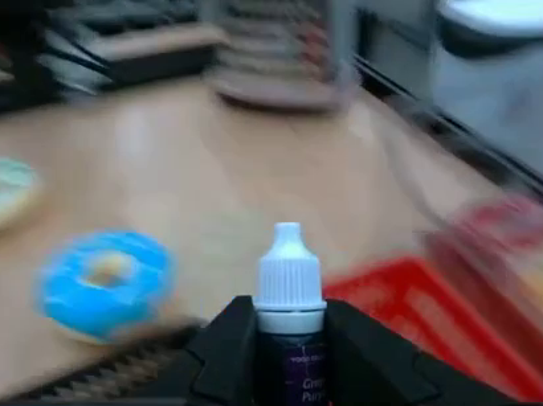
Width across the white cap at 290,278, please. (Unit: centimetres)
1.4 centimetres

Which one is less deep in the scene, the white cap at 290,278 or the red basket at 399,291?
The white cap

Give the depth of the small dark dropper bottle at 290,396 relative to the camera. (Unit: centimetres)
9.1 centimetres

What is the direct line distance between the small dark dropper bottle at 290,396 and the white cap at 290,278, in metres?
0.025 metres

